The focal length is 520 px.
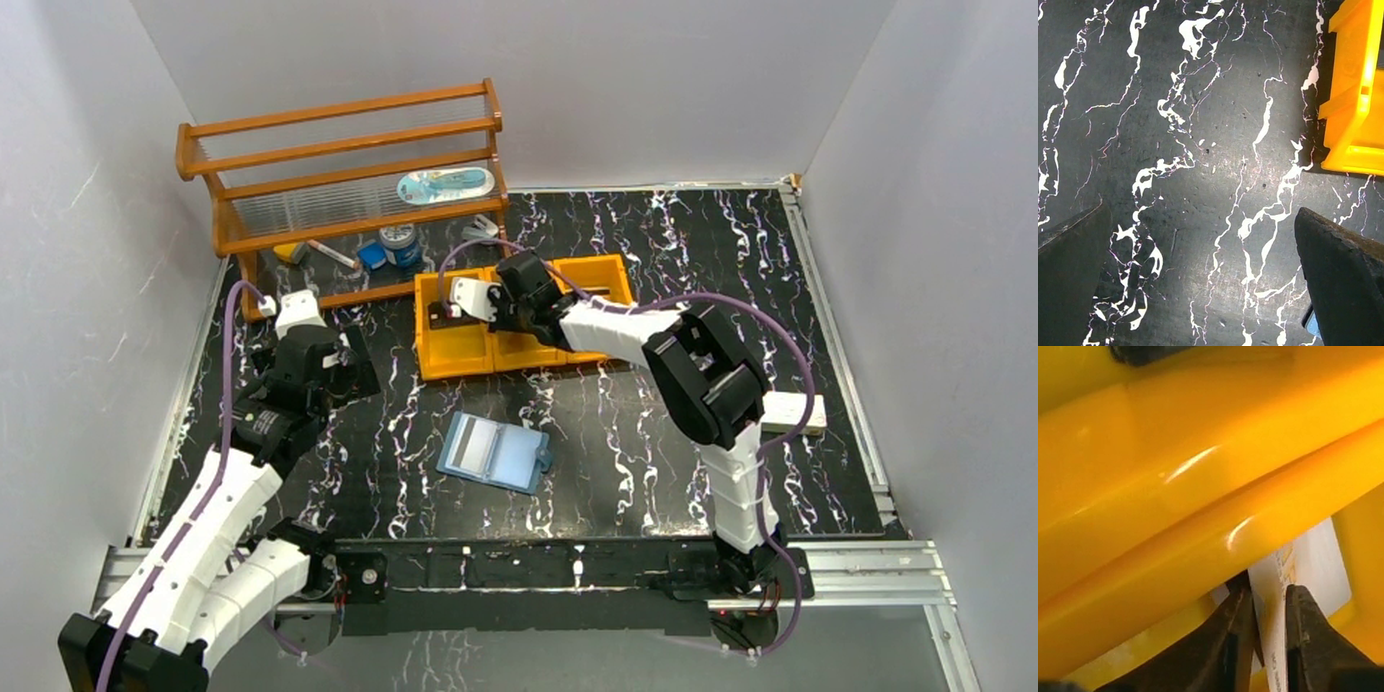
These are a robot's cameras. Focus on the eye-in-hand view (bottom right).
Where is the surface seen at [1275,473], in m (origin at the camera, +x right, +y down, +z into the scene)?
(0.011, -0.007, 0.084)

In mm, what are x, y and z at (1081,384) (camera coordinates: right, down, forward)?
(-32, -34, 137)

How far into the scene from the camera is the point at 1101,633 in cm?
7.3

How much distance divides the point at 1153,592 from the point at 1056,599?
0.50 inches

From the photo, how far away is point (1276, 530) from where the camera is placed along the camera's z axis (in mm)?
83

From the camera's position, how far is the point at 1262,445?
79 mm

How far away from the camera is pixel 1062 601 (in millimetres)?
71

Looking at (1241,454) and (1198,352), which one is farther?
(1198,352)

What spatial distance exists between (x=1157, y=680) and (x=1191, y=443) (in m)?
0.036

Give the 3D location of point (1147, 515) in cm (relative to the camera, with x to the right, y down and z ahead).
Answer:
(-0.8, 0.0, 7.3)

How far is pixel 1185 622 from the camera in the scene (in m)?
0.167

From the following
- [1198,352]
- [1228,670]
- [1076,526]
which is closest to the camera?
[1076,526]

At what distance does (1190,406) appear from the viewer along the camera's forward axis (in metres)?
0.095

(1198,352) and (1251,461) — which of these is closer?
(1251,461)

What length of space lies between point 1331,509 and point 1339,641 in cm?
2.6

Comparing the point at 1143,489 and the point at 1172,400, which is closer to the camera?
the point at 1143,489

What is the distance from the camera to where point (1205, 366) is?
12.8cm

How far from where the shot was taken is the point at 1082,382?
0.137 metres

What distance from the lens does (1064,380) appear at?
0.135 metres

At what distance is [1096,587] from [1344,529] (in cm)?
13.3

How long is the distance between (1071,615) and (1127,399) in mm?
60

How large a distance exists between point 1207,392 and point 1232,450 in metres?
0.028

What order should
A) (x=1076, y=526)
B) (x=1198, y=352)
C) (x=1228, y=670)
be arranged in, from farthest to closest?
(x=1198, y=352), (x=1228, y=670), (x=1076, y=526)
